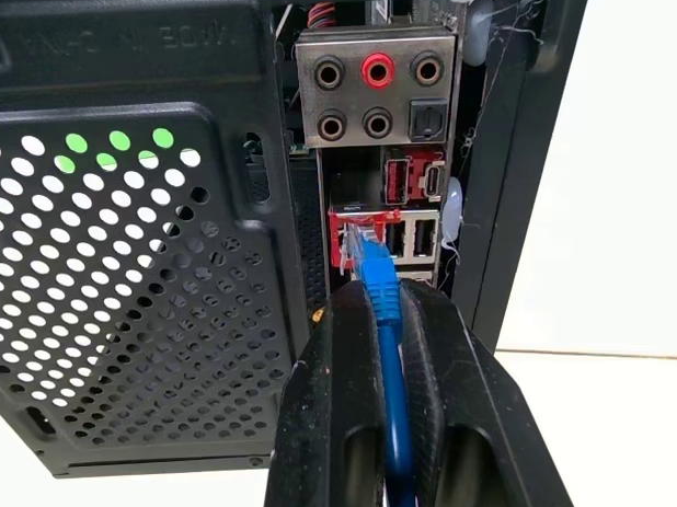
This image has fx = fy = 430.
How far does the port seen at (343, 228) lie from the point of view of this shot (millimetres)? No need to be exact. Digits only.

129

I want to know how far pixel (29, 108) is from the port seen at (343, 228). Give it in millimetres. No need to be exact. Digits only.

83

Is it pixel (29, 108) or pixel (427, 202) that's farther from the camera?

pixel (427, 202)

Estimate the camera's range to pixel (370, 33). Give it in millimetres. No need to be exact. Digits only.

102

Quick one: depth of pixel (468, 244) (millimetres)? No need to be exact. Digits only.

130

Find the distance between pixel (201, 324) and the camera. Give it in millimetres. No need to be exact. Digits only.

143

